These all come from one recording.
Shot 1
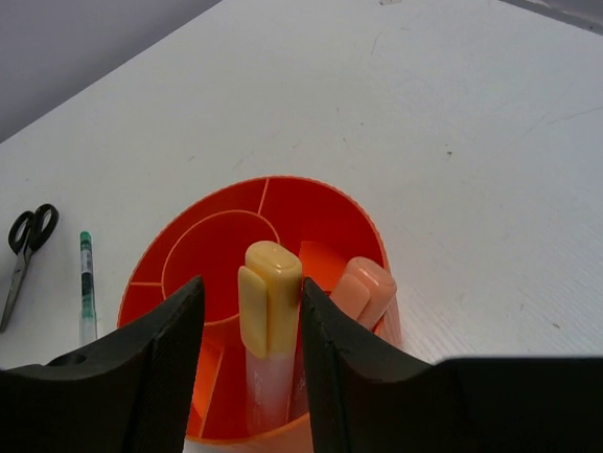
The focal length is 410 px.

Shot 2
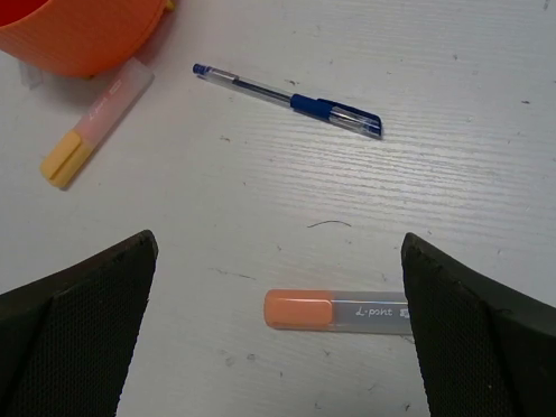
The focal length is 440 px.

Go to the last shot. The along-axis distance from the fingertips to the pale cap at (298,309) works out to 1.2 in.
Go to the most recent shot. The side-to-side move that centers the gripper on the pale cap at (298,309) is 0.3 in to the right.
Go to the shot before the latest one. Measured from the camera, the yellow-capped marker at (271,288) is 5.6 in away.
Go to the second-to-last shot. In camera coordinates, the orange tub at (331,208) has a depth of 9.2 in.
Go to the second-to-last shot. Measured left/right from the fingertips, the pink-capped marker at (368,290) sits 1.9 in to the right.
